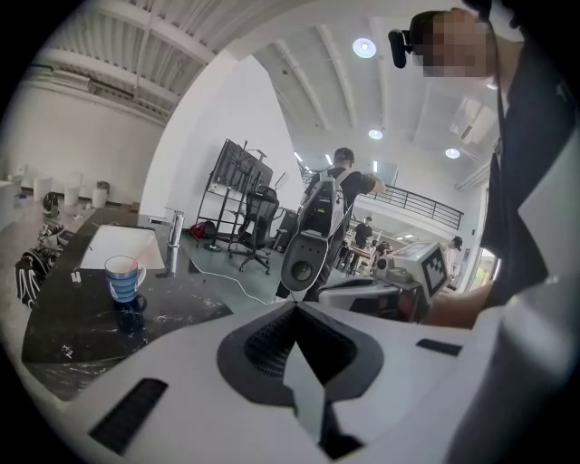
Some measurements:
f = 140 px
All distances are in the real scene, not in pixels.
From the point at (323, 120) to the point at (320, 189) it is 7.042 m.
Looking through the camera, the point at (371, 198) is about 5.368 m away.
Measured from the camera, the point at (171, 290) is 0.296 m away.
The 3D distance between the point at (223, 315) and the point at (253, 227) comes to 1.469 m.
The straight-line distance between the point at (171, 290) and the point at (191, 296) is 0.063 m.
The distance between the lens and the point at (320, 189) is 0.988 m.
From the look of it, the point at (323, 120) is 5.532 m from the camera.
